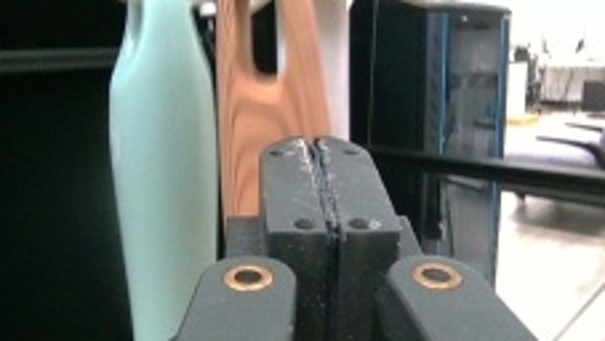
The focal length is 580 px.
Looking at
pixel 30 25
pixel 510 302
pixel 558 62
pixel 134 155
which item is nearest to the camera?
pixel 134 155

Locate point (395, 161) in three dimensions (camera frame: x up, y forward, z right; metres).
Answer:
(0.020, 1.269, 0.200)

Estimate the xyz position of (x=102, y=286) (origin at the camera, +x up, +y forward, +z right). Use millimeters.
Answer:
(-260, 1279, -449)

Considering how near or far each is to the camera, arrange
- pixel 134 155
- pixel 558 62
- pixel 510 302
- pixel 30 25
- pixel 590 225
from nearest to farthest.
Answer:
1. pixel 134 155
2. pixel 30 25
3. pixel 510 302
4. pixel 590 225
5. pixel 558 62

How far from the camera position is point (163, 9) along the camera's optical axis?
0.124 metres

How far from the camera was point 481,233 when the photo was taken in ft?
6.858

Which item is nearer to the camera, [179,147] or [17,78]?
[179,147]

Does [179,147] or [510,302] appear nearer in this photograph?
[179,147]

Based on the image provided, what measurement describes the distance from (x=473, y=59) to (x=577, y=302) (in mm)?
1253

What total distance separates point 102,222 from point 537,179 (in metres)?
0.894

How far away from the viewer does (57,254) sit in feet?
3.903

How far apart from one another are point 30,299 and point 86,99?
0.427 metres

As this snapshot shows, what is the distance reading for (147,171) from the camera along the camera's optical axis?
127mm

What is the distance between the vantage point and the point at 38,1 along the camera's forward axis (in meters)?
1.078

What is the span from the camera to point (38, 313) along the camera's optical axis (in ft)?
3.852

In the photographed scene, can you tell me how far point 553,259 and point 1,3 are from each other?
2614 millimetres

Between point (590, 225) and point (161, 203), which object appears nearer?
point (161, 203)

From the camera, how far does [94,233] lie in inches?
49.06

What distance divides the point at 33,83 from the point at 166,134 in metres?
1.100

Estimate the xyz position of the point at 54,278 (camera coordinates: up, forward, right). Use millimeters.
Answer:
(-227, 1190, -521)

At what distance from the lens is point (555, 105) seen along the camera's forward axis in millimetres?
4693

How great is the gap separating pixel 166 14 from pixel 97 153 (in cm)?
117.6

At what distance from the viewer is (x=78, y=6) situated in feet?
3.737
